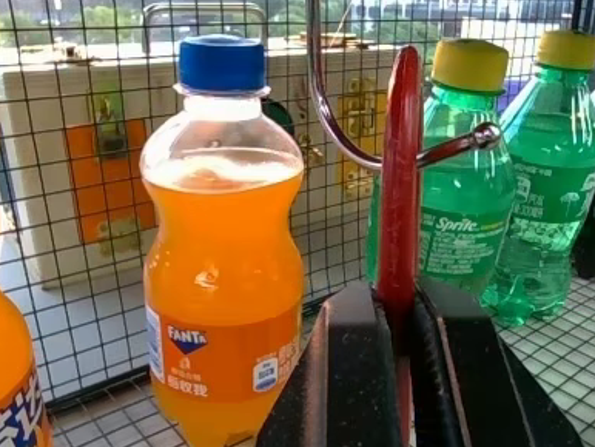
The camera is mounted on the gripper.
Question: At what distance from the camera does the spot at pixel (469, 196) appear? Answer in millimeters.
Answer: 253

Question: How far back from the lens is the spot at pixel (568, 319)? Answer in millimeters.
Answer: 360

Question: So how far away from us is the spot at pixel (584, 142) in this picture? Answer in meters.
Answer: 0.314

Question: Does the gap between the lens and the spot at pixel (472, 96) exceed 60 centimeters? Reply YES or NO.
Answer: NO

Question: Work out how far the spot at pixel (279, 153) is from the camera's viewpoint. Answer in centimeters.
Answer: 21.7

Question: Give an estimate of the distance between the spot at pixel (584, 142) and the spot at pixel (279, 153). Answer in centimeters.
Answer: 18.6

